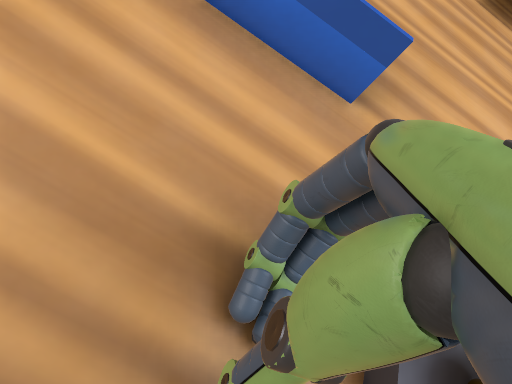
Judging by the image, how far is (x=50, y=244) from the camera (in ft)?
0.55

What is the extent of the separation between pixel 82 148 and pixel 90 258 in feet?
0.18

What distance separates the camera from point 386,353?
86mm

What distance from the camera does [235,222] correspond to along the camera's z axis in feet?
0.71

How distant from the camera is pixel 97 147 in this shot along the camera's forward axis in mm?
200

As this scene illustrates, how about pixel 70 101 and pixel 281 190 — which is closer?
pixel 70 101

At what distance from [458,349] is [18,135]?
236 mm

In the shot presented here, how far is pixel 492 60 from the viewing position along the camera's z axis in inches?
21.10

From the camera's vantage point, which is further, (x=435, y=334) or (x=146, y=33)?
(x=146, y=33)

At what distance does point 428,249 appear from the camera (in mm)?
77

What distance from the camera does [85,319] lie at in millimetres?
161

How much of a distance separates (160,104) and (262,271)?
112 millimetres

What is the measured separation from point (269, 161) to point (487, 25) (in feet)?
1.72

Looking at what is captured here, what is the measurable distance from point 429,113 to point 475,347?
0.35 meters

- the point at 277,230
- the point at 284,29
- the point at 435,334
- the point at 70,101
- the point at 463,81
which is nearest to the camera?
the point at 435,334

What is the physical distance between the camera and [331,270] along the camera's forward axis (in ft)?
0.30

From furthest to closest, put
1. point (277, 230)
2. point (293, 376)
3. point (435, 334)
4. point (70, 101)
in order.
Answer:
1. point (70, 101)
2. point (277, 230)
3. point (293, 376)
4. point (435, 334)

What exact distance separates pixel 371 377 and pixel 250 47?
0.734 feet

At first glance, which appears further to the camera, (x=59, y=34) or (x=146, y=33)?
(x=146, y=33)

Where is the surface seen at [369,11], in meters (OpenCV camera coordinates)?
(0.074, -0.117, 0.272)

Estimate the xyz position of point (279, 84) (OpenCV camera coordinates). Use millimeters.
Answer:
(16, -75, 293)

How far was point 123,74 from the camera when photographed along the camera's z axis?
0.23 meters

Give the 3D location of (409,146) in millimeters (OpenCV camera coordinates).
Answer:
(37, -11, 100)
